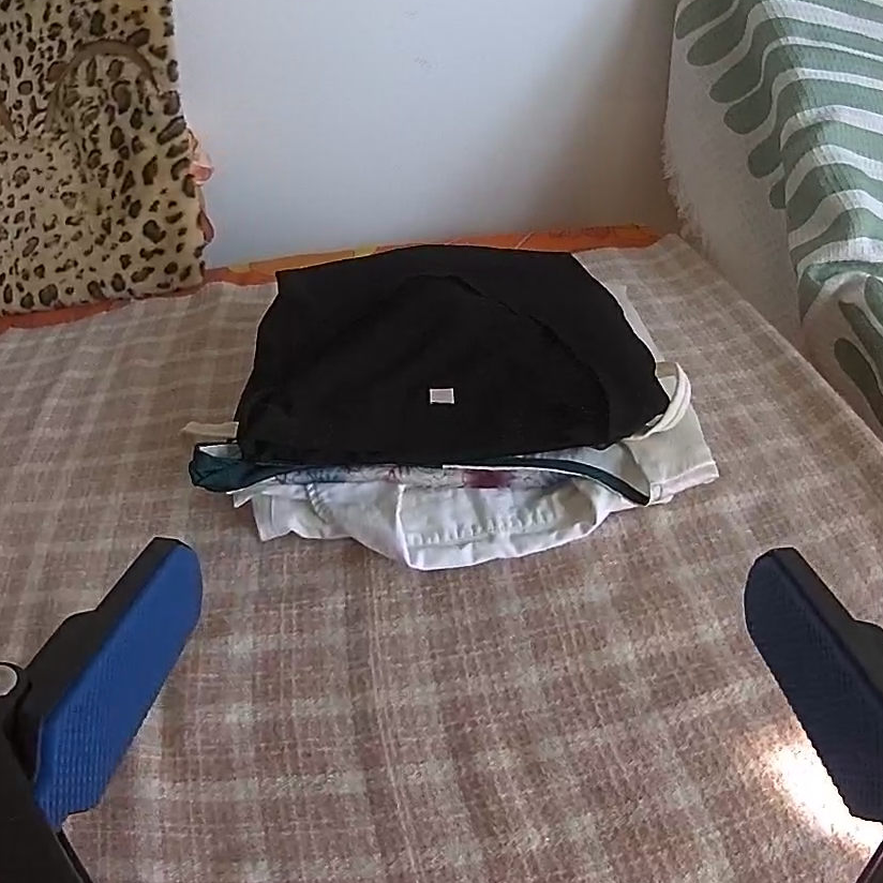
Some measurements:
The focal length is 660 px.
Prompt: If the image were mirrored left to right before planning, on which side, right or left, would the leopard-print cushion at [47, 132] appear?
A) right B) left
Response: A)

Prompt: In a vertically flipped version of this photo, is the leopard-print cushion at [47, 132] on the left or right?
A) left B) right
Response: A)

